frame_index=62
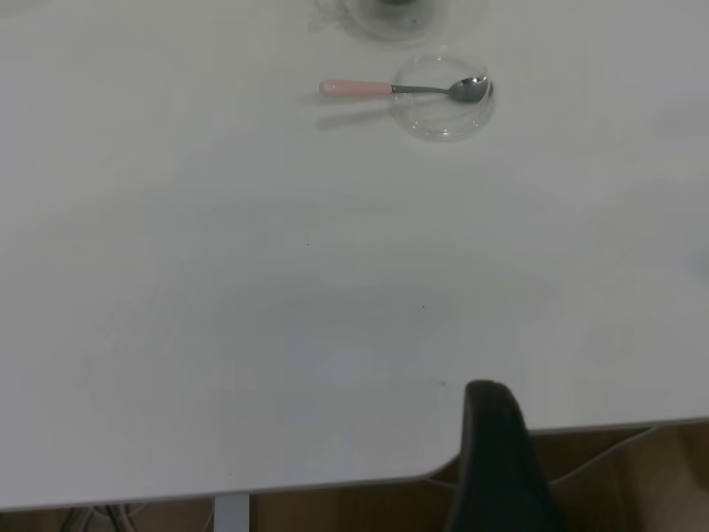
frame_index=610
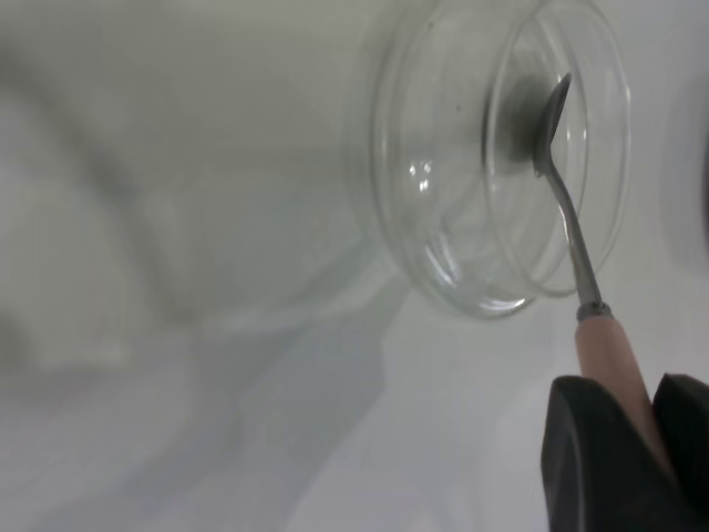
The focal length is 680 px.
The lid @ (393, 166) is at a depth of 16 cm.
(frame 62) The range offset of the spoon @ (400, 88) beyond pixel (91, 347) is 8 cm.
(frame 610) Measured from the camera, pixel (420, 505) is 19 cm away.
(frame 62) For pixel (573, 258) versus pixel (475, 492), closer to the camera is pixel (475, 492).
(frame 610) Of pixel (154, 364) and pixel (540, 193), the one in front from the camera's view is pixel (154, 364).
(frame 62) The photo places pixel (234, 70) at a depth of 59 cm.
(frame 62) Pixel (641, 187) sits 53 cm from the camera.
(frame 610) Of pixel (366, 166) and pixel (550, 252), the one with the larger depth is pixel (550, 252).
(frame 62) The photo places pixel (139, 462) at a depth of 45 cm.
